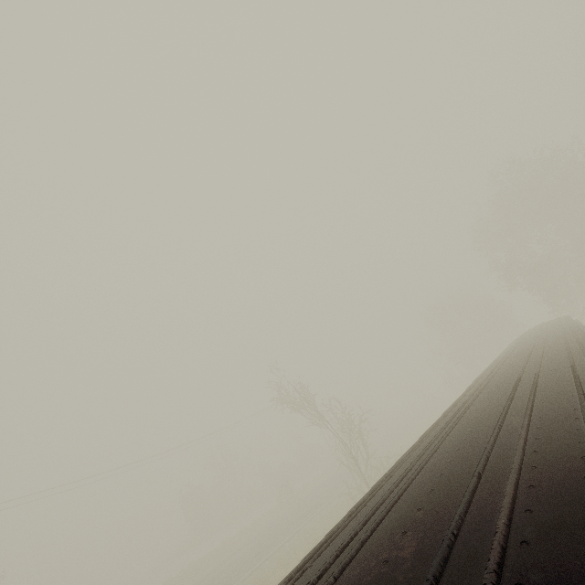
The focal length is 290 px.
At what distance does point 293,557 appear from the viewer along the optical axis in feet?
59.8

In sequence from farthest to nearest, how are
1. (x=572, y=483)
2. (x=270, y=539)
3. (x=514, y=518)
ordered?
(x=270, y=539) → (x=572, y=483) → (x=514, y=518)

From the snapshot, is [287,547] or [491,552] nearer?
[491,552]

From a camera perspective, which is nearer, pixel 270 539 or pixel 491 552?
pixel 491 552

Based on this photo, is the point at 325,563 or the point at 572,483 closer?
the point at 572,483

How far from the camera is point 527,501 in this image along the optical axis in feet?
6.61

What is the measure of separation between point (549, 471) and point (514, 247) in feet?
111

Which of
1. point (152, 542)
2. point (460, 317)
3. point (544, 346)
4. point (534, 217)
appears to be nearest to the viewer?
point (544, 346)

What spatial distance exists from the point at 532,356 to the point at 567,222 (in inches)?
1233

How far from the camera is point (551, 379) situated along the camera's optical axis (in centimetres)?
484

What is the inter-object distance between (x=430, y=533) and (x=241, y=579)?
79.5 ft

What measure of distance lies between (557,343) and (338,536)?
8972 millimetres

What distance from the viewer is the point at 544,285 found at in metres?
26.5

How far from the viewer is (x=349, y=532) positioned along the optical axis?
3008 millimetres
